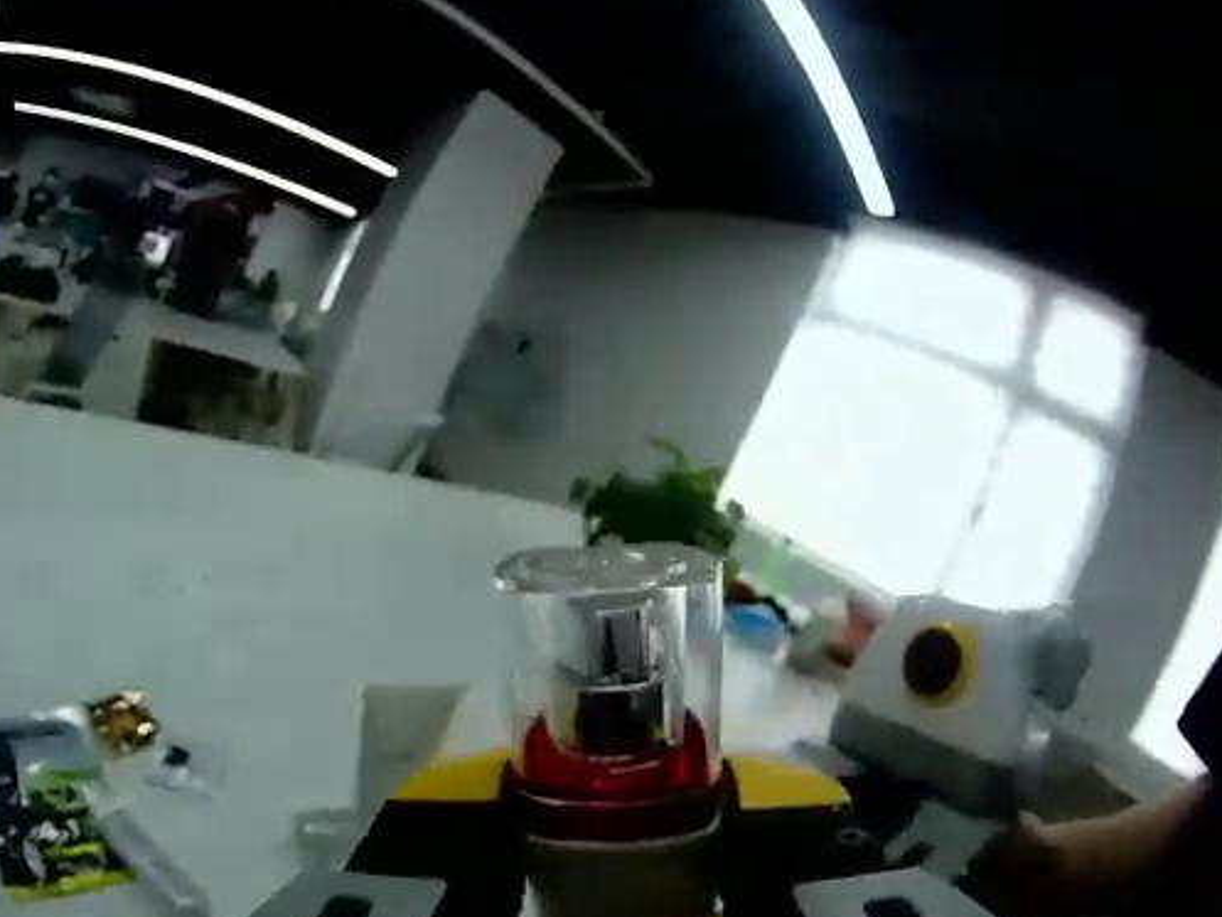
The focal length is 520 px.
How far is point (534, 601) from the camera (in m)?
0.079
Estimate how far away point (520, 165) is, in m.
2.587
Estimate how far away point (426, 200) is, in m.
2.337
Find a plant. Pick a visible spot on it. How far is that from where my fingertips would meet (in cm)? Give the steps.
Where the fingertips would meet: pixel (607, 720), depth ≈ 12.4 cm
Plant: pixel (672, 507), depth ≈ 101.9 cm
Ahead = object depth − fingertip depth = 101.9 − 12.4 = 89.5 cm
Right of the fingertips ≈ 11.0 cm
Down from the fingertips ≈ -7.3 cm
Straight-line distance = √(ahead² + right² + down²) = √(89.5² + 11.0² + (-7.3)²) = 90.5 cm
